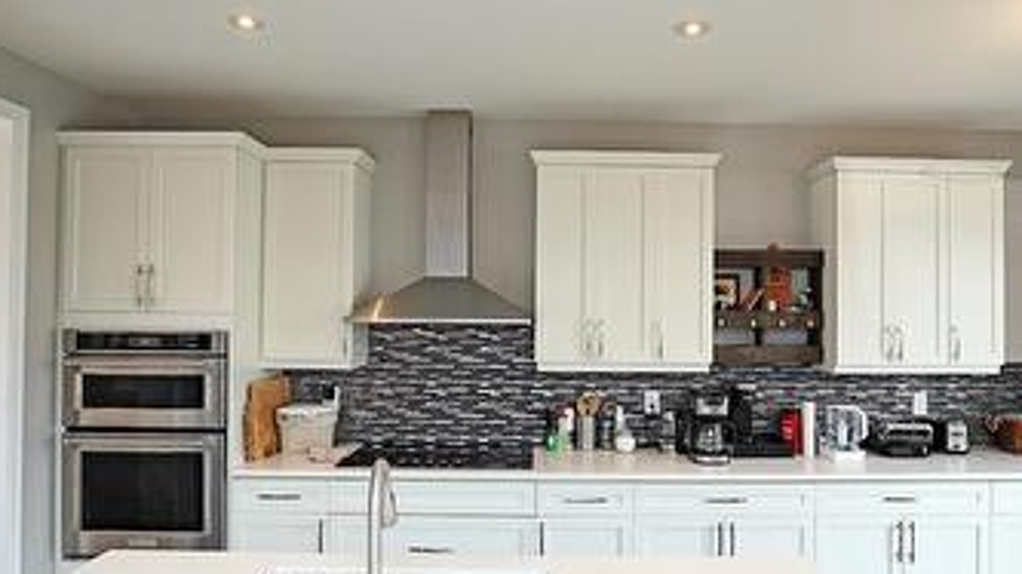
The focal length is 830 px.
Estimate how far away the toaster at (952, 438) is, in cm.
427.0
